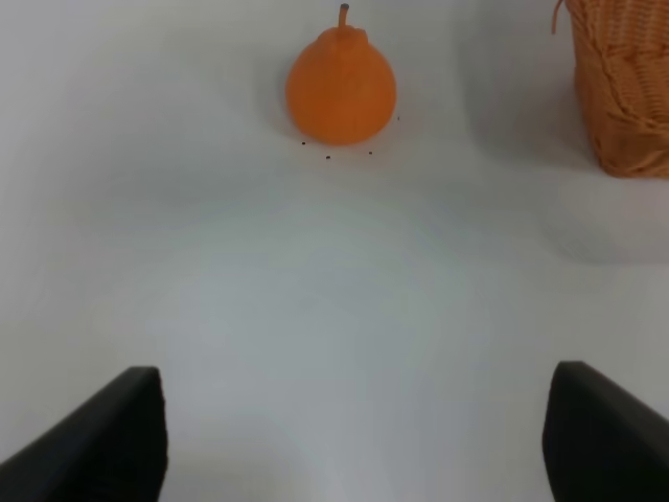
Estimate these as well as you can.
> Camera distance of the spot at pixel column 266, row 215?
roughly 473 millimetres
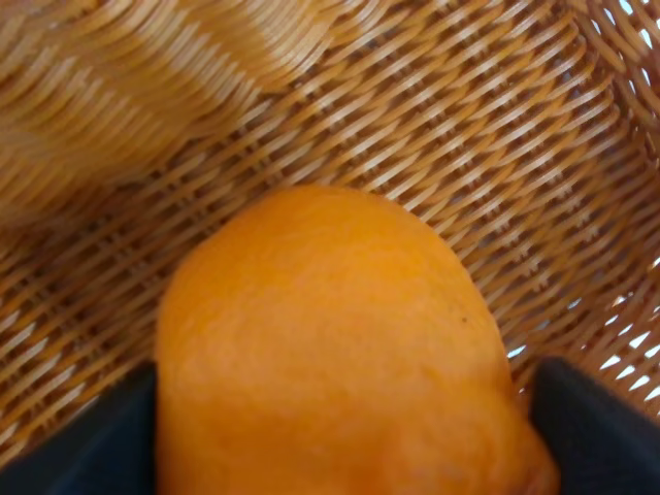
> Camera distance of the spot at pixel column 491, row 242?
roughly 198 millimetres
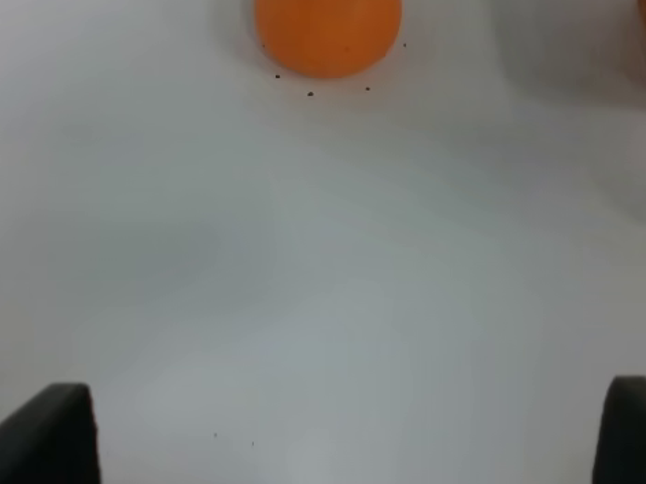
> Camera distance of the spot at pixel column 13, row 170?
roughly 458 millimetres
